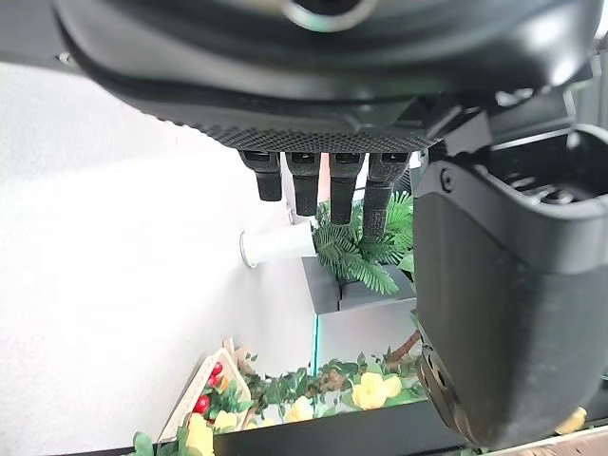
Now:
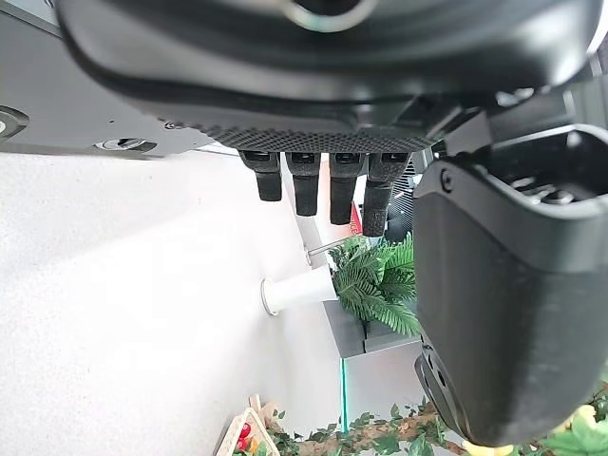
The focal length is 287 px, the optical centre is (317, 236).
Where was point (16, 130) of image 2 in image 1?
out of view
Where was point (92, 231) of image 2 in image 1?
[55, 154]
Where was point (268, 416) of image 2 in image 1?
[241, 358]
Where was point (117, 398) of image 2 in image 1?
[84, 328]
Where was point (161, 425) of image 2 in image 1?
[131, 358]
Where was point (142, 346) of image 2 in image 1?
[112, 281]
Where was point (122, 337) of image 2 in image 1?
[89, 270]
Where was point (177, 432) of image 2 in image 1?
[147, 366]
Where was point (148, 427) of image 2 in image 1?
[117, 359]
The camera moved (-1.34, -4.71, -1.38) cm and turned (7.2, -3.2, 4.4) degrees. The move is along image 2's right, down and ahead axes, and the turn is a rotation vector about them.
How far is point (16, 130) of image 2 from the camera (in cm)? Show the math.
Match in image 1: out of view, so can't triangulate
Depth by eye ≈ 52.3 cm
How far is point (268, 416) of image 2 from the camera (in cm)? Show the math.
Match in image 1: (241, 358)
Lens distortion: small
Without the rotation = (241, 358) rotated by (-7.2, 3.2, -4.4) degrees = (265, 407)
Shift in y = 407 − 416 = -9 px, too small to triangulate
Depth by eye ≈ 112.4 cm
